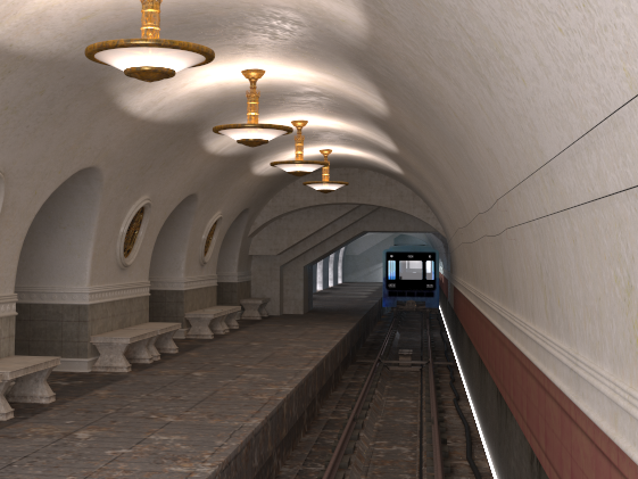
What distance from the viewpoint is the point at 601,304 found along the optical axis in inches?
179

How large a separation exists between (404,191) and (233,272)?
4.94m

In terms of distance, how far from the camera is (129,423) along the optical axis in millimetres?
10248

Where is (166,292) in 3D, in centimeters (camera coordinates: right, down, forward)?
(-312, 109, 2055)

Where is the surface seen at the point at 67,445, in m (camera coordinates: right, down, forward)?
(-2.26, 1.85, 9.04)

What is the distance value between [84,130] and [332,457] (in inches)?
200

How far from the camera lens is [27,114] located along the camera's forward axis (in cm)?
1018

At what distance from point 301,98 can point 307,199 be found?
40.2 ft

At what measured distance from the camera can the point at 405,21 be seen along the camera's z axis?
660 cm

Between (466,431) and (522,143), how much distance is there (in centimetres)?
1086

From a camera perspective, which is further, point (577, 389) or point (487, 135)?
point (487, 135)

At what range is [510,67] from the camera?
4791mm

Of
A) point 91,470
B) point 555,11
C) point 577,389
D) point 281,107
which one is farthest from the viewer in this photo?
point 281,107

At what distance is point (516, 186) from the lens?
6379 mm

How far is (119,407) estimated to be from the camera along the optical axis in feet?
37.0

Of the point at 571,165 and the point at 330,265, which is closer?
the point at 571,165

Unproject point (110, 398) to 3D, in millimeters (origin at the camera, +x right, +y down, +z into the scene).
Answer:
(-2469, 1888, 11946)

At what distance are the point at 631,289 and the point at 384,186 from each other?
2292 centimetres

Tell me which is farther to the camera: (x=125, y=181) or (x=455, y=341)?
(x=455, y=341)

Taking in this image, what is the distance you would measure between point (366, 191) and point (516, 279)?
60.0 ft

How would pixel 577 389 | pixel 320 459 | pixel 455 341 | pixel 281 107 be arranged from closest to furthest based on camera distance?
pixel 577 389 → pixel 320 459 → pixel 281 107 → pixel 455 341

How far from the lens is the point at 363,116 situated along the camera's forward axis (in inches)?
587

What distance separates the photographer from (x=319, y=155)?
23.2 metres
